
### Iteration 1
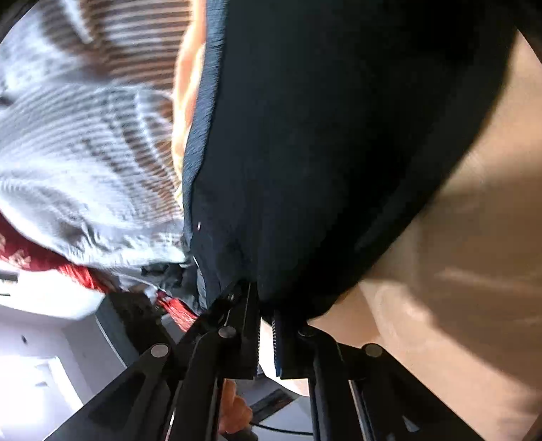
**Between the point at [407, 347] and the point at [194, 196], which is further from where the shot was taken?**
That's the point at [194, 196].

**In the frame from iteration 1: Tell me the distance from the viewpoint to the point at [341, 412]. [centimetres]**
The depth is 4.0 cm.

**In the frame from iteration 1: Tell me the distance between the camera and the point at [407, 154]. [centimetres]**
Close to 7.0 cm.


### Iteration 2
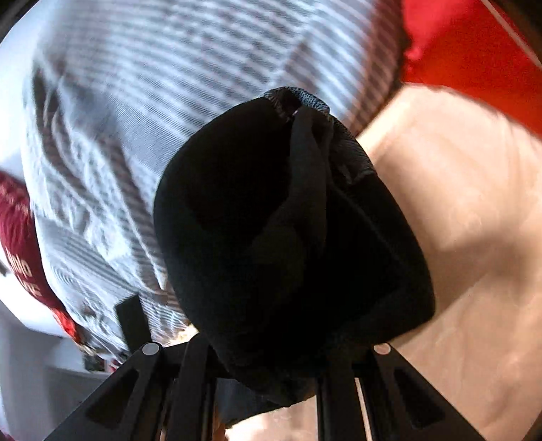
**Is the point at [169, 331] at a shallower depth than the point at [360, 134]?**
no

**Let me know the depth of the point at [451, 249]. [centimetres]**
Estimated at 13.3 cm.

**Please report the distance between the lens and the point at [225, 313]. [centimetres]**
Close to 6.0 cm.

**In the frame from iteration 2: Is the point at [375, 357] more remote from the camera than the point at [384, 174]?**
no

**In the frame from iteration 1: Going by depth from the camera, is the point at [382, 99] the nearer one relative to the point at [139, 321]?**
yes

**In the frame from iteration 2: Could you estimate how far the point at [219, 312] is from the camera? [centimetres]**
6.0 cm from the camera.

